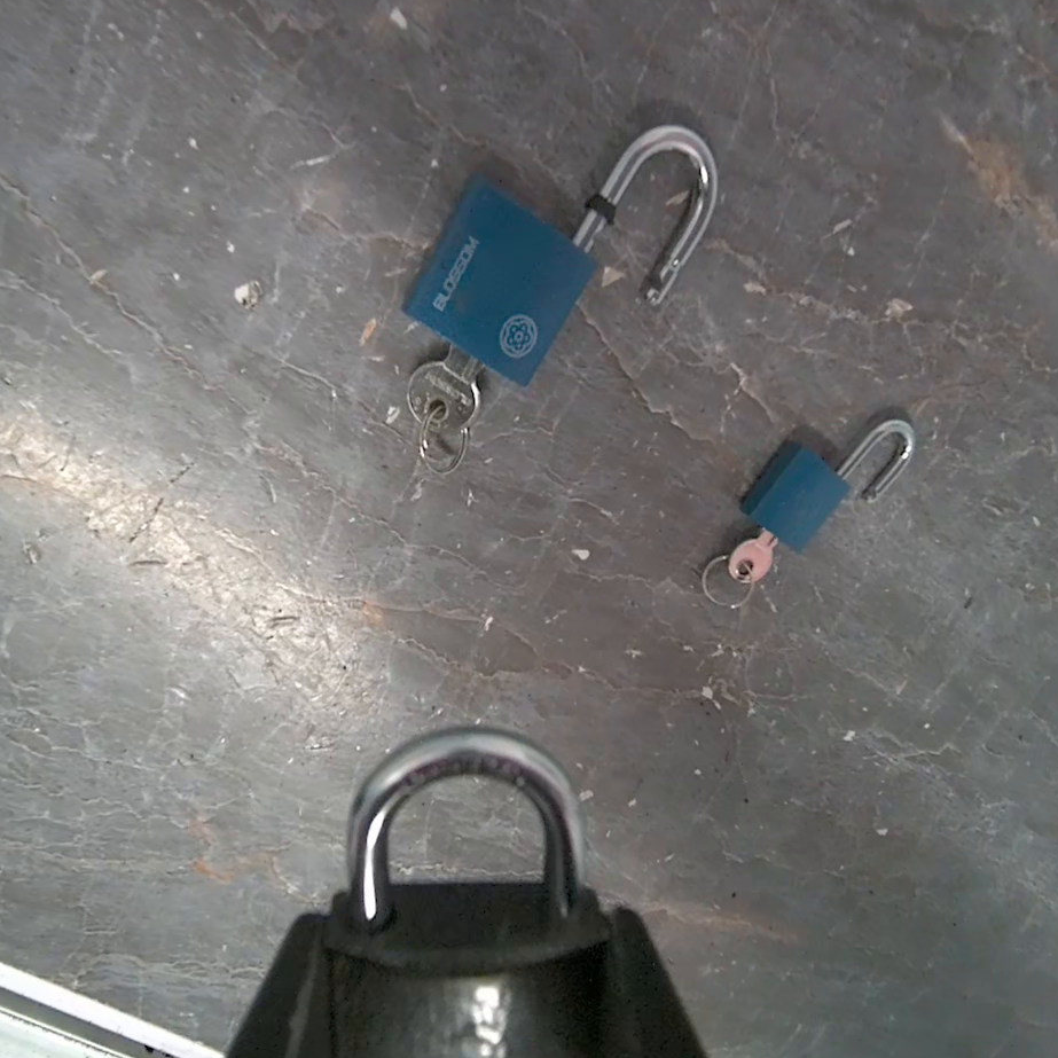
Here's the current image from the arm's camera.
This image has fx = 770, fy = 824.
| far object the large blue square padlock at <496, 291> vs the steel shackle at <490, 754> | The large blue square padlock. |
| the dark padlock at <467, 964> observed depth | 83 millimeters. |
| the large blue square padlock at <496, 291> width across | 36 millimeters. |
